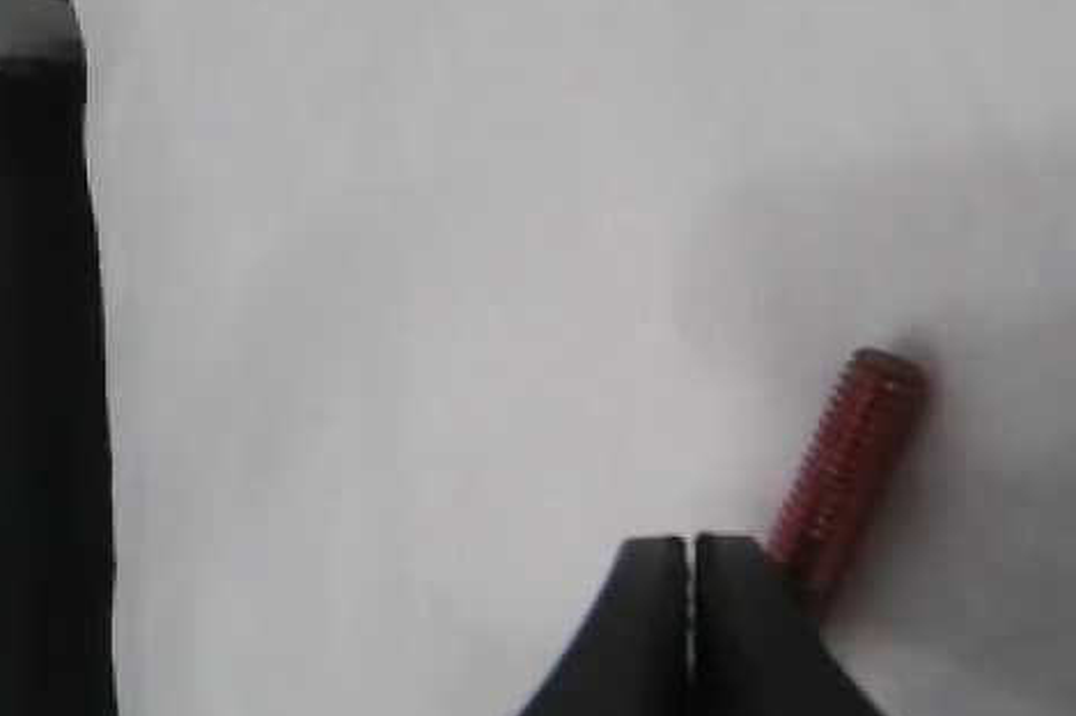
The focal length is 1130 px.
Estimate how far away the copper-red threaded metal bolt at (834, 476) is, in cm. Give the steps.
Actual size ≈ 1.0 cm
Endpoints: (802, 461), (883, 499)
Apparent size = √((883 - 802)² + (499 - 461)²) = 89 px
Depth = focal length · actual size / apparent size = 1130 · 1.0 / 89 = 12.7 cm
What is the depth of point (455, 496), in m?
0.204
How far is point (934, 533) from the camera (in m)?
0.129
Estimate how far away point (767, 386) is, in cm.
15.0
